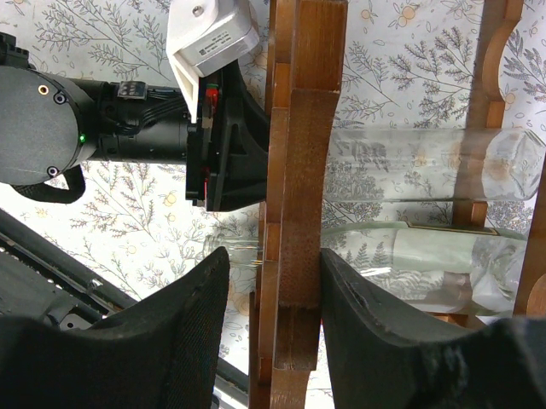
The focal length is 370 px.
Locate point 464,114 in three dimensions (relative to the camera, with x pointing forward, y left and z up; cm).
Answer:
(38.0, -19.9, 9.4)

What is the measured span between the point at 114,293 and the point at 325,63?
1.208ft

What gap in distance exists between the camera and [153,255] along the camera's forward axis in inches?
15.33

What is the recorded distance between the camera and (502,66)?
373 millimetres

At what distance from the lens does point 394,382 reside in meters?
0.055

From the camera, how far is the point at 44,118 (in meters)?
0.192

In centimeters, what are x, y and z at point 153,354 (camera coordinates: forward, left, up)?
(5.8, 1.9, -2.4)

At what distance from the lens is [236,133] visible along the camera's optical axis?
0.256m

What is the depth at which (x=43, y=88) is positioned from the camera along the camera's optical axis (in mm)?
190

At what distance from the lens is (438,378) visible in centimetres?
4.6

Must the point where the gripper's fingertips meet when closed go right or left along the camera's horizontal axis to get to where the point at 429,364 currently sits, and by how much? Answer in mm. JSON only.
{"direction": "right", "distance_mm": 20}

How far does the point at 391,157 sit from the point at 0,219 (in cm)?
40.7

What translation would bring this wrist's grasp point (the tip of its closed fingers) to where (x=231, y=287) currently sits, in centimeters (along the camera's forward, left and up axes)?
(25.2, 4.5, -7.1)

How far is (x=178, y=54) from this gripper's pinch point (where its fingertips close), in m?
0.128

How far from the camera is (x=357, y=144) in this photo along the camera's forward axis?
0.382 m

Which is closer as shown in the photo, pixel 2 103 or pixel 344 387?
pixel 344 387

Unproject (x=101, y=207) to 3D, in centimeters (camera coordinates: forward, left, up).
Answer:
(37.6, 17.5, -0.3)

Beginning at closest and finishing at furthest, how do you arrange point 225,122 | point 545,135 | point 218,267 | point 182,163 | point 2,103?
point 218,267, point 2,103, point 225,122, point 182,163, point 545,135

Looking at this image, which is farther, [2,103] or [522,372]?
[2,103]

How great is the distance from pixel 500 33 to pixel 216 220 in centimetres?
33.1

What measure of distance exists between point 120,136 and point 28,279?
0.239 metres

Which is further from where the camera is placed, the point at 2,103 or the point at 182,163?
the point at 182,163

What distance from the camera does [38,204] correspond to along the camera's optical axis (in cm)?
37.2

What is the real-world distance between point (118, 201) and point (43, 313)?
15.1 centimetres

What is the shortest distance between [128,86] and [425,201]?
0.310 m

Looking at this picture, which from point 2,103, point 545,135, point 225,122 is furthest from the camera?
point 545,135

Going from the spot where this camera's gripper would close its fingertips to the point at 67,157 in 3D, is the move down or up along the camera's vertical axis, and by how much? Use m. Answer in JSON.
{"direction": "up", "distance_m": 0.045}
